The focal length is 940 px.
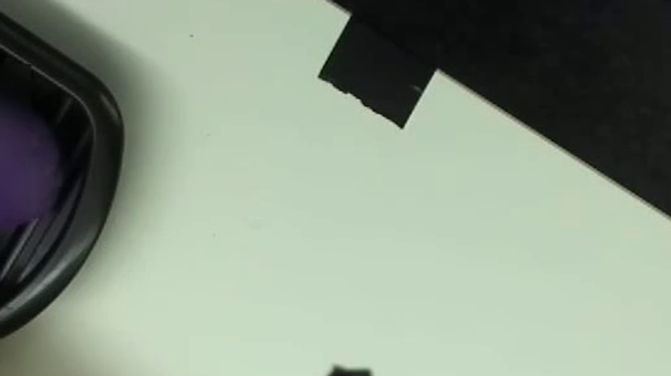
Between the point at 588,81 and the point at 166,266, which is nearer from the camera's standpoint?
the point at 166,266

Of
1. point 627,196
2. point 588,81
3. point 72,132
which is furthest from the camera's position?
point 588,81

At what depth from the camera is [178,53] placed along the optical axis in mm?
495

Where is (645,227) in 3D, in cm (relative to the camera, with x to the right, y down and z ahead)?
(15.3, 1.9, 45.3)

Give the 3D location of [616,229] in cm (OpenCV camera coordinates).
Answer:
(13.9, 2.0, 45.6)

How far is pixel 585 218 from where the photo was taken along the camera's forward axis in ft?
1.506

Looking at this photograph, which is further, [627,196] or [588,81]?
[588,81]

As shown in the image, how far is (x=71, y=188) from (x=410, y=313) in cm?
17.8

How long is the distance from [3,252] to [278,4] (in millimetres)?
192

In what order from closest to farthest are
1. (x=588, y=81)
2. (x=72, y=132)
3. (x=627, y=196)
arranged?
1. (x=627, y=196)
2. (x=72, y=132)
3. (x=588, y=81)

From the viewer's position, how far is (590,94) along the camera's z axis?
123.3 cm

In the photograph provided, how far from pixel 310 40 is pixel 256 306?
138 millimetres

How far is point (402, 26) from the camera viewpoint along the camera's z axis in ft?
4.206

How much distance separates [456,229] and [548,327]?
6.8 cm

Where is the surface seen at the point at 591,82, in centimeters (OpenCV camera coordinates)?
(33.8, -13.9, 123.2)

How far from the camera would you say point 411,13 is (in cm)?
127.9

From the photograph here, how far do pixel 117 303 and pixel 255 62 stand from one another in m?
0.145

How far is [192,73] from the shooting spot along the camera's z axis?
49.4 cm

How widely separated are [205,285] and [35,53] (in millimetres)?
138

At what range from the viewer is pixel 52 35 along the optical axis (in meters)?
0.507

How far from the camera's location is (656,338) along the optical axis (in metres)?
0.454

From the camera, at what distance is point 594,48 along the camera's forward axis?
1230mm
